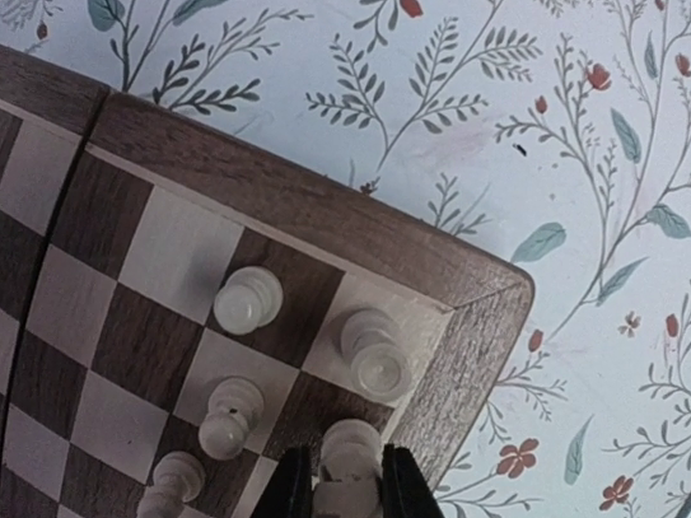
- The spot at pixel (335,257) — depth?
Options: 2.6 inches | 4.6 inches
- 4.6 inches
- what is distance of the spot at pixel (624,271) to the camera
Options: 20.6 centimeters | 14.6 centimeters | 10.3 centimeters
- 14.6 centimeters
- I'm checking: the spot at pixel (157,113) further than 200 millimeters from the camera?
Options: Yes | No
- No
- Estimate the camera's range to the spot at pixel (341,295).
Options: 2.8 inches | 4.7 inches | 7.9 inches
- 4.7 inches
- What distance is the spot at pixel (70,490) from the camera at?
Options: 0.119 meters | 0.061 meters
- 0.119 meters
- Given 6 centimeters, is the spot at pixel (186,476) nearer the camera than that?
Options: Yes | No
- No
